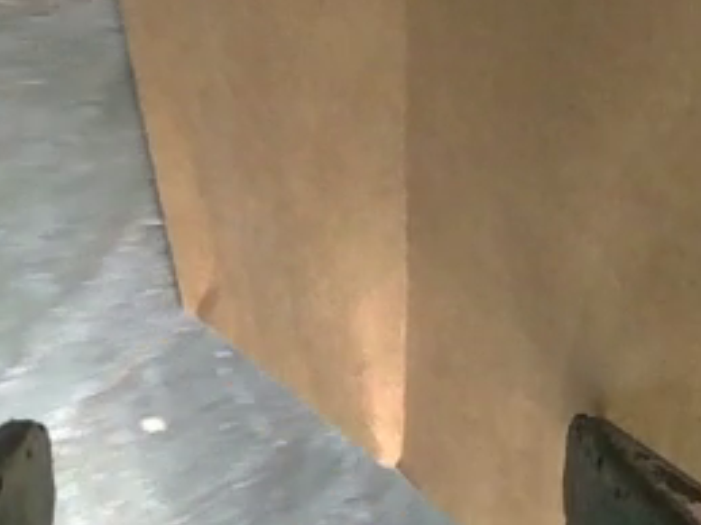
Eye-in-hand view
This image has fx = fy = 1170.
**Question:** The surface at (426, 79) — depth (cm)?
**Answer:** The surface at (426, 79) sits about 14.7 centimetres away.

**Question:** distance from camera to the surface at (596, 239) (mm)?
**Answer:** The surface at (596, 239) sits about 135 millimetres away.

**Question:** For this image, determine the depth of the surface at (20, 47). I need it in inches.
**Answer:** 6.8 inches from the camera.

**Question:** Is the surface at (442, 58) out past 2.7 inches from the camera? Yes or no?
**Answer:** yes

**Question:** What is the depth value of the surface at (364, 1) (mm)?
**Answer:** Around 149 millimetres.

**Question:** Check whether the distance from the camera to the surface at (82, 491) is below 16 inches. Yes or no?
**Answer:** yes

